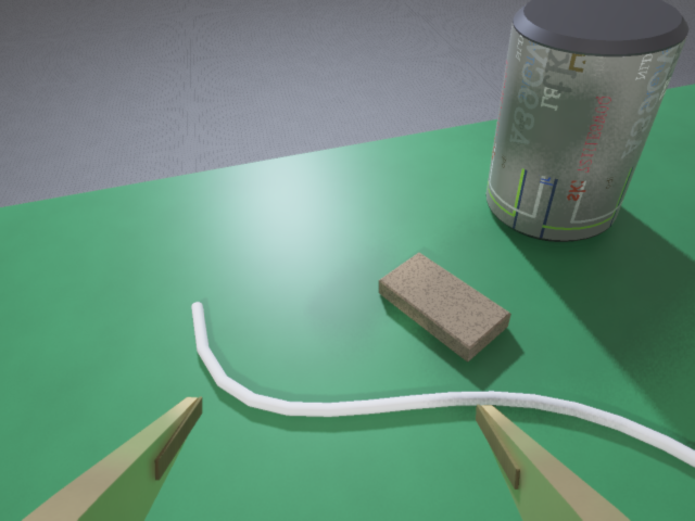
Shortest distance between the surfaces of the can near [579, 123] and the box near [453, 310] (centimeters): 5.6
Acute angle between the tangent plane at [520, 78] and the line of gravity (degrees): 0
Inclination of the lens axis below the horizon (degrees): 44
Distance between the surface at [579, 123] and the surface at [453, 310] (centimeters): 10.2
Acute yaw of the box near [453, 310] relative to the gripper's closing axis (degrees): 48
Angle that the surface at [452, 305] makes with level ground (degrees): 0
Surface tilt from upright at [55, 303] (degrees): 90
